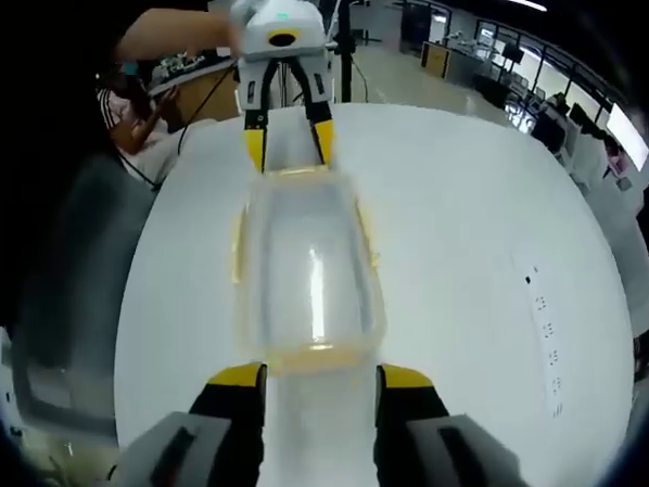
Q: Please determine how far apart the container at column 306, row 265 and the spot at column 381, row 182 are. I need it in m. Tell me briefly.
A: Estimated: 0.172 metres.
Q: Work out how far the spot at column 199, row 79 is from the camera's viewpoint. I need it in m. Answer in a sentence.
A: I'd say 1.165 metres.
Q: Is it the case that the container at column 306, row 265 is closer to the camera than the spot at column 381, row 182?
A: Yes.
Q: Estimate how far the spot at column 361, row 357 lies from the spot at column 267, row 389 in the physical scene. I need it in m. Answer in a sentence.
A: They're about 0.097 metres apart.
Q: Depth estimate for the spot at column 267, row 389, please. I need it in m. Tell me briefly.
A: 0.181 metres, roughly.
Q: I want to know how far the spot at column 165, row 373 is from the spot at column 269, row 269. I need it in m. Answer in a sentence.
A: It's about 0.180 metres.
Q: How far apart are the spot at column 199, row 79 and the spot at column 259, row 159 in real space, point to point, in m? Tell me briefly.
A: Estimated: 1.688 metres.
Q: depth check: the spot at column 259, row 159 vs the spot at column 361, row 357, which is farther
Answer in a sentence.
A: The spot at column 259, row 159 is further away.
